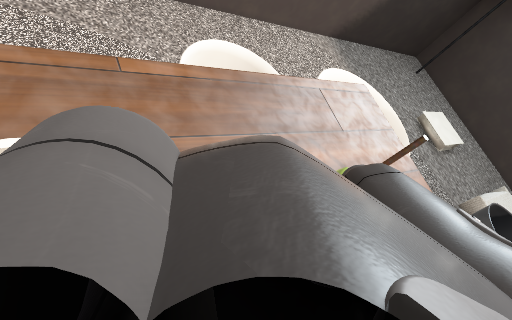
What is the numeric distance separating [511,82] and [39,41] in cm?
351.2

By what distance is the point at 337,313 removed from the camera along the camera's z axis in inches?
2.66

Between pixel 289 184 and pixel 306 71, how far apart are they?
7.784 ft

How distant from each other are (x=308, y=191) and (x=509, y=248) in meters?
0.075

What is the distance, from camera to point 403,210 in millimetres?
101

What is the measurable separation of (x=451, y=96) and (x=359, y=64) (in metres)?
1.265

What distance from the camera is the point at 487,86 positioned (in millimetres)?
3211

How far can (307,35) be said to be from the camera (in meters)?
2.597

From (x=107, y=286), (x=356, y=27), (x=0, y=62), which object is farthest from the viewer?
(x=356, y=27)

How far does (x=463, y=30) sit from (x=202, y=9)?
2632 millimetres

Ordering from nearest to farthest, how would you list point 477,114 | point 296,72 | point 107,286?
1. point 107,286
2. point 296,72
3. point 477,114

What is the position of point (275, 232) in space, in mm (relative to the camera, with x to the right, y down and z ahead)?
(1, 5, 23)

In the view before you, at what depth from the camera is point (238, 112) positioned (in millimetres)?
519

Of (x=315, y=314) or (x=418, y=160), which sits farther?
(x=418, y=160)

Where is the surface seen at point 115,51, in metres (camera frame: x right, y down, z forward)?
(-0.605, -0.468, 1.519)

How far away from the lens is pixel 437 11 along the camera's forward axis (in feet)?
10.098

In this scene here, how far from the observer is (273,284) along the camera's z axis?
2.48 inches

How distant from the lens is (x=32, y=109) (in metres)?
0.355

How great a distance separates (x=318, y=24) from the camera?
8.549 feet

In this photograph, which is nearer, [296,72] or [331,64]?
[296,72]

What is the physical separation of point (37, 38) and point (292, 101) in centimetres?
121.4

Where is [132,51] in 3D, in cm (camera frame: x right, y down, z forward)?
(-55.1, -48.4, 157.2)

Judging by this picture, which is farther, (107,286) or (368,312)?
(368,312)
